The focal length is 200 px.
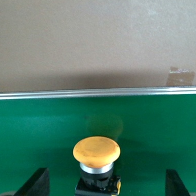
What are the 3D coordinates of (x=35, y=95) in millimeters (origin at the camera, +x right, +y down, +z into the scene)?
(-56, -2, 189)

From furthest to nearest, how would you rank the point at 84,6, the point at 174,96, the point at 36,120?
1. the point at 84,6
2. the point at 36,120
3. the point at 174,96

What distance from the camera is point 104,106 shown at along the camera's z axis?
0.571 ft

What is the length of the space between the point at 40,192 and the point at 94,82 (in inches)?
5.42

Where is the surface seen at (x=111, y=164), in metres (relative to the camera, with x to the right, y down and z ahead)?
(0.011, 0.057, 0.170)

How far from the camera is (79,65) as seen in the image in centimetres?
24.1

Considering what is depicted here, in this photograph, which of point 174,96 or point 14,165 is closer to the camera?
point 174,96

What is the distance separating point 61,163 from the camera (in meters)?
0.196

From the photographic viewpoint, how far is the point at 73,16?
0.748 feet

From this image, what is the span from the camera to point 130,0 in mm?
212

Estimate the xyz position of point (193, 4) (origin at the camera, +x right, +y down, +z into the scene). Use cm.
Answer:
(10.1, -9.9, 20.0)

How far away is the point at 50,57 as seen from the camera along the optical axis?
245 mm

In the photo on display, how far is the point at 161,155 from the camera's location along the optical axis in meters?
0.175

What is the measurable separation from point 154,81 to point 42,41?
14.0 cm

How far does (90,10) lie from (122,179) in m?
0.182

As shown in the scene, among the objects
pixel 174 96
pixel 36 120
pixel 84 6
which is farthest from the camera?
pixel 84 6

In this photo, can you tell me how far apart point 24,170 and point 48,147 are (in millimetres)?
39

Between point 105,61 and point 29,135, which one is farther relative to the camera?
point 105,61

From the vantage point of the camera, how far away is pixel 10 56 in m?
0.254

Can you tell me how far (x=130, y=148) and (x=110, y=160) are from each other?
0.086ft

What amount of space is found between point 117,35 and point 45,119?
120 millimetres

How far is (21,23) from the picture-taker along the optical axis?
242 mm

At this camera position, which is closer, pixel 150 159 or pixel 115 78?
pixel 150 159
